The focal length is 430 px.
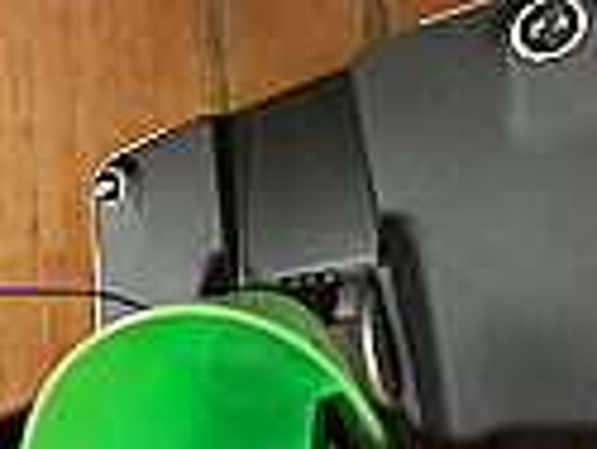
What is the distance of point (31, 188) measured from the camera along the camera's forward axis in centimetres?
109.6

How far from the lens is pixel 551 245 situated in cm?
36.6

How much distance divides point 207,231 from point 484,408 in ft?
1.11

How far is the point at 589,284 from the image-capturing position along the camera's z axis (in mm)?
351

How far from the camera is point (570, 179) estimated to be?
1.198ft

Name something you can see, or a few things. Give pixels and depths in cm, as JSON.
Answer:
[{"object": "green cup", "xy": [198, 379], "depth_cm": 16.9}]

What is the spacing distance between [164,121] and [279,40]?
0.30 meters

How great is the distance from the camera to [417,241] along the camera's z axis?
0.40 m

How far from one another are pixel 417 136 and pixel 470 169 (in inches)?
2.31

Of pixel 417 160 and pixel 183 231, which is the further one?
pixel 183 231

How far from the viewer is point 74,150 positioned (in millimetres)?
1027

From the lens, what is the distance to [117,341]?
0.14m

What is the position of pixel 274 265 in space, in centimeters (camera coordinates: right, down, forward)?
(-2.8, 4.8, 50.4)

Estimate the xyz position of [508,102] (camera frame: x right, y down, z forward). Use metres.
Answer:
(0.187, -0.109, 0.390)

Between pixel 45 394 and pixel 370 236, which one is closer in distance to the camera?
pixel 45 394

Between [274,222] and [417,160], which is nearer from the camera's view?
[417,160]

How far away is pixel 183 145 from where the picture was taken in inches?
21.77

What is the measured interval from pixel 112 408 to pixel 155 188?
17.94 inches
